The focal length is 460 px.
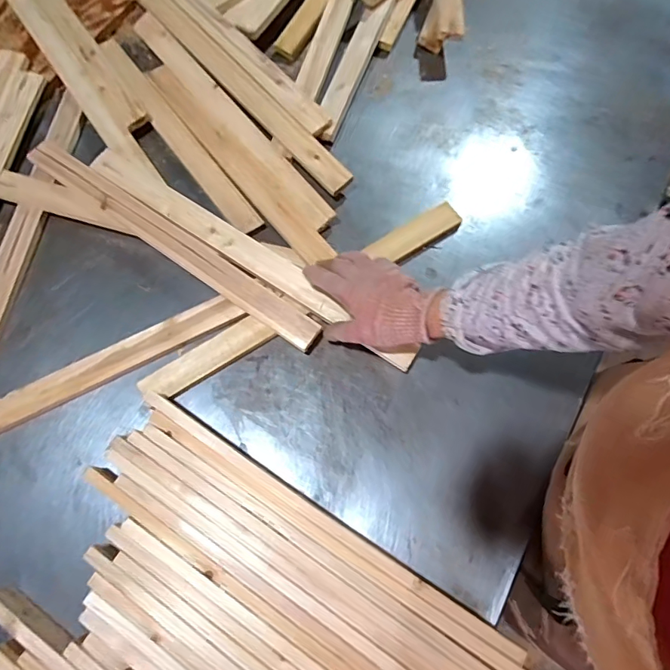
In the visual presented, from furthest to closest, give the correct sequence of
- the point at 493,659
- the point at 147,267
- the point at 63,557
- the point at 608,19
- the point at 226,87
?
the point at 608,19 > the point at 226,87 > the point at 147,267 > the point at 63,557 > the point at 493,659

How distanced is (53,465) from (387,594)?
1.374 feet

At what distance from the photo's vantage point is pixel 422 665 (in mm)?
457

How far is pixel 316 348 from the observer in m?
0.61

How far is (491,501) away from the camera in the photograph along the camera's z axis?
543mm

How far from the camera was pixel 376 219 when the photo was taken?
67.4 centimetres

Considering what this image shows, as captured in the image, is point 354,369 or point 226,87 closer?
point 354,369

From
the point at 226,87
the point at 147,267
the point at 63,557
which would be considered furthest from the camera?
the point at 226,87

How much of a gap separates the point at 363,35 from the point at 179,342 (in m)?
0.59

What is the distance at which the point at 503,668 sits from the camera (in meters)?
0.46

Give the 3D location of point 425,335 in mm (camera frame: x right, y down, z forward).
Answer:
(102, 0, 514)

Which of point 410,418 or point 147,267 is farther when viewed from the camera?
point 147,267

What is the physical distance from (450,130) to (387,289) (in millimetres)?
357

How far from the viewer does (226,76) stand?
28.12 inches

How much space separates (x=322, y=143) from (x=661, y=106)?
543 millimetres

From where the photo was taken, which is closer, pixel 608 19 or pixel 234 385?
pixel 234 385

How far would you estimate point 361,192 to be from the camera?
687mm

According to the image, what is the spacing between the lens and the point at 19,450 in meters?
0.55

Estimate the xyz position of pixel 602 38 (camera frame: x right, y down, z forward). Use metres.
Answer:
(0.458, -0.507, 0.783)

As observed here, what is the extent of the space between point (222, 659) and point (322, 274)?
1.399 ft

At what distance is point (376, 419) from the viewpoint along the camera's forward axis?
57.5 centimetres

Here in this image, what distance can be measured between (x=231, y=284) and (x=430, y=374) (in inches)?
11.22

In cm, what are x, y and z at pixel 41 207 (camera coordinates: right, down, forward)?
(-41.3, -17.9, 64.5)
